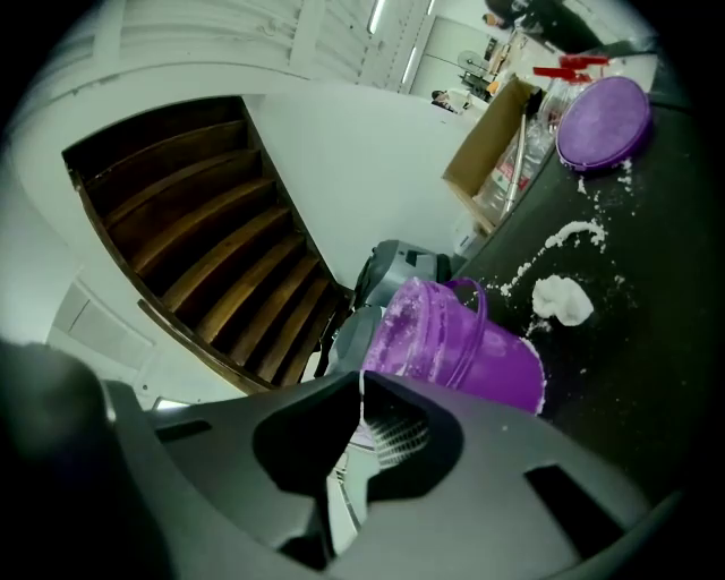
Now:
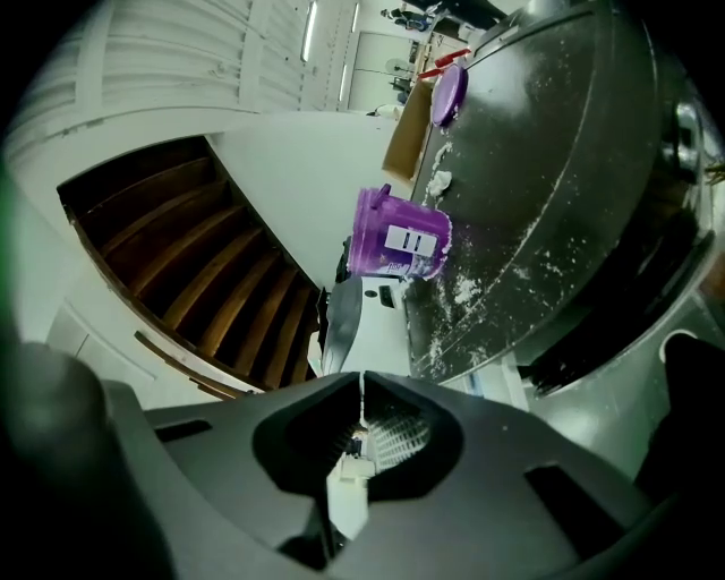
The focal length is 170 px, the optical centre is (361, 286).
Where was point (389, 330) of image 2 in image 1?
hidden
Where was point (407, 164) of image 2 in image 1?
[473, 176]
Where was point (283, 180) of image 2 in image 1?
[320, 161]
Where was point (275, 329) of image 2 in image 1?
[282, 319]
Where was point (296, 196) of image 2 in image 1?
[331, 182]
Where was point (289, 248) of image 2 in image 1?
[314, 236]
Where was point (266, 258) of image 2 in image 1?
[287, 242]
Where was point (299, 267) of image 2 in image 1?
[321, 257]
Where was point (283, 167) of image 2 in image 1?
[323, 146]
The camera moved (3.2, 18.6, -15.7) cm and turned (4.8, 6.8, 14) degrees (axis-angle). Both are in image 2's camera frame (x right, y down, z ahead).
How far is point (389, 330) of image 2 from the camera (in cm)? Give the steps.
Same point in image 1: hidden, so can't triangulate
Depth by eye ≈ 56.2 cm
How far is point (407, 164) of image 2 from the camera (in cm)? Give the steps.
Same point in image 1: (473, 176)
Lens distortion: too large to triangulate
Depth by eye ≈ 82.5 cm
